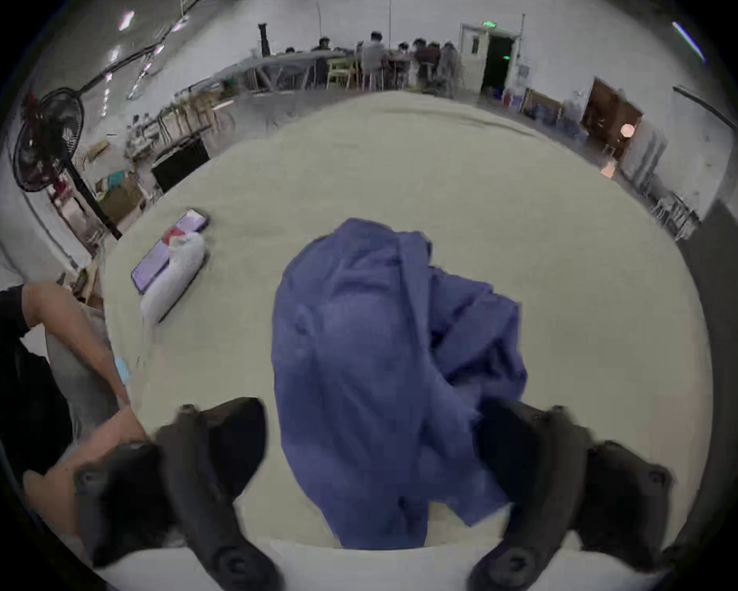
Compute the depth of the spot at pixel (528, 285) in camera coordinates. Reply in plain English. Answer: It's 22.8 centimeters away.
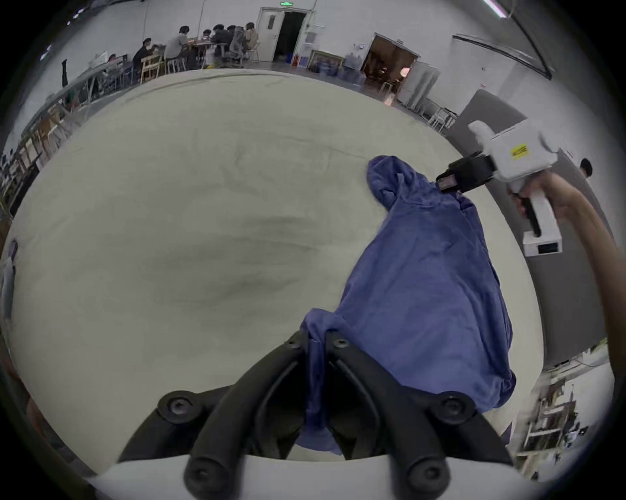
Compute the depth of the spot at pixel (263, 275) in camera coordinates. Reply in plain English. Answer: It's 17.6 centimeters away.
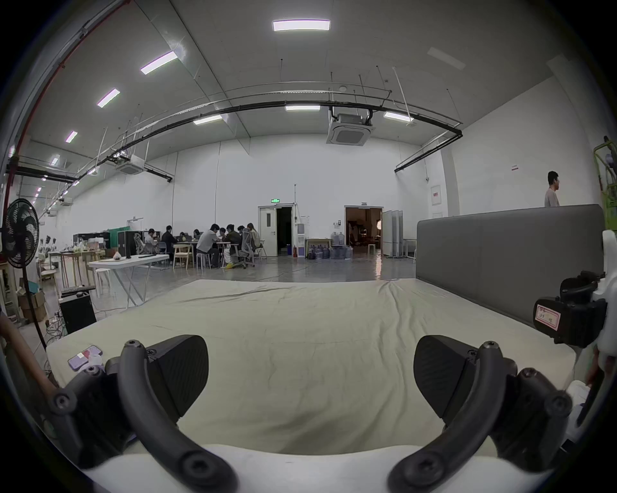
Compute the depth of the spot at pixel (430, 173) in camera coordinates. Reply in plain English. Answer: It's 693.4 centimeters away.
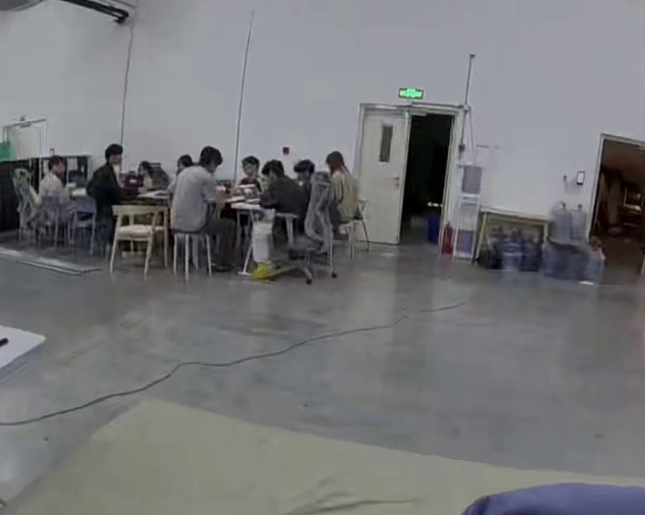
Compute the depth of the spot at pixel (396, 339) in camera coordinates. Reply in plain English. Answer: It's 334.4 centimeters away.
